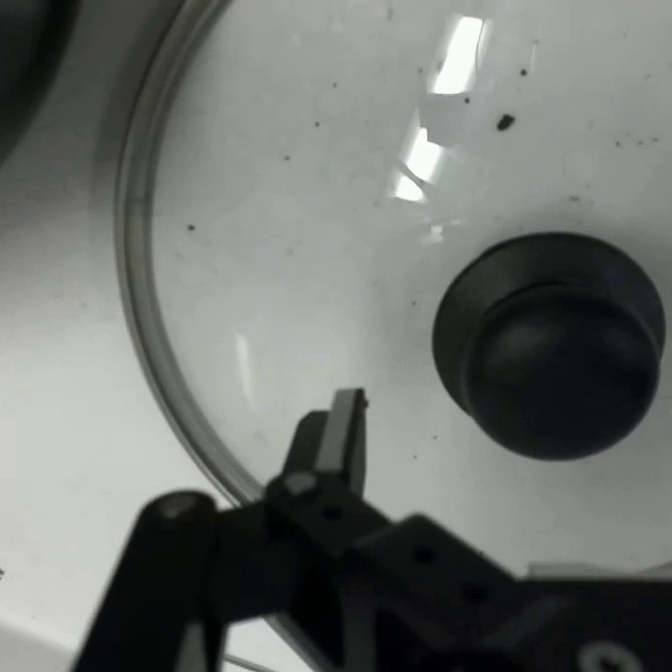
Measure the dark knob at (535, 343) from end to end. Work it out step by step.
Real span ~ 6.5 cm
Edges: (434, 330), (658, 360)
Apparent span = sqrt((658 - 434)**2 + (360 - 330)**2) = 226 px
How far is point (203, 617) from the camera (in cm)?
9.1
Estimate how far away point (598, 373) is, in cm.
17.7
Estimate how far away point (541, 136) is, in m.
0.192
